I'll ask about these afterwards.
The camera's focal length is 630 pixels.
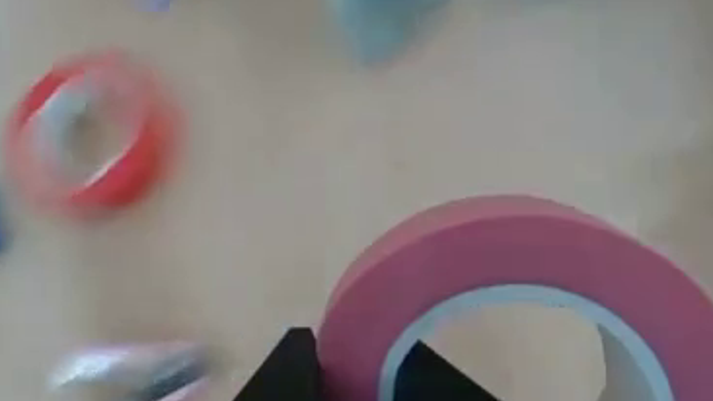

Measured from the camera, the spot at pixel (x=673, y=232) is 10.5 inches away.
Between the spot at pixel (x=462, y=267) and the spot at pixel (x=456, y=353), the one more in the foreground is the spot at pixel (x=462, y=267).
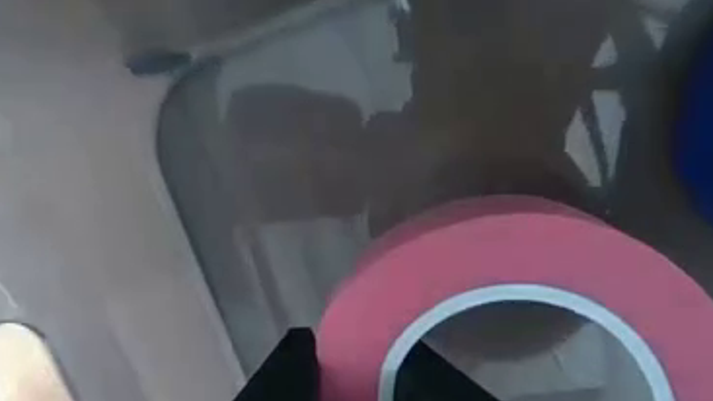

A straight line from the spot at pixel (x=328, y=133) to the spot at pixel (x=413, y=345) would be 2.2 inches long.
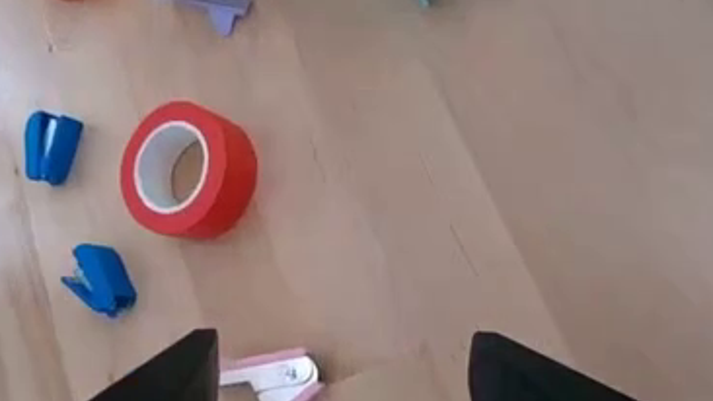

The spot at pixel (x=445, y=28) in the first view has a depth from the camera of 11.2 inches.
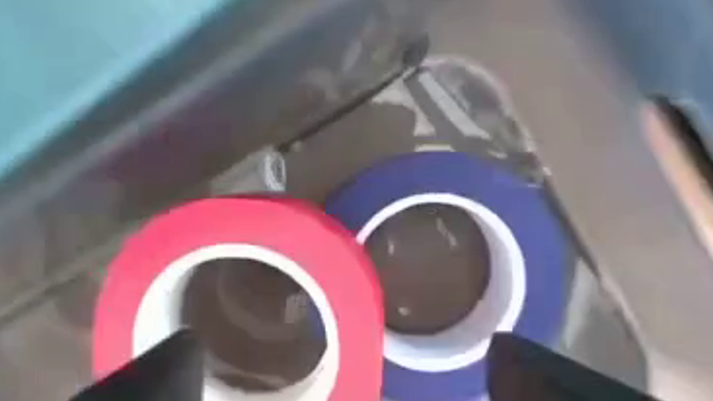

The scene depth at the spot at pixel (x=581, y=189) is 6.9 inches.
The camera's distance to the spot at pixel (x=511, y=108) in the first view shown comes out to 10.9 inches.
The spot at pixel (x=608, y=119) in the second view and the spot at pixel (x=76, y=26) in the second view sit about 4.5 inches from each other.
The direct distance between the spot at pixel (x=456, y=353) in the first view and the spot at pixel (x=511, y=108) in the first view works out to 4.2 inches.
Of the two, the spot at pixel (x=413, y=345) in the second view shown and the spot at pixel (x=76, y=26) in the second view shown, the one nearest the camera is the spot at pixel (x=413, y=345) in the second view shown.
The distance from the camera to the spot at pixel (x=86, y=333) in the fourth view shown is 6.9 inches.
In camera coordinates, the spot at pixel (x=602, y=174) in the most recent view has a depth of 6.9 inches.
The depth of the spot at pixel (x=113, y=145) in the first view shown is 11.1 inches.
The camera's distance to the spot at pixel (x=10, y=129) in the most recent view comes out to 6.8 inches.
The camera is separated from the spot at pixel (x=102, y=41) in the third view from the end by 5.6 inches.
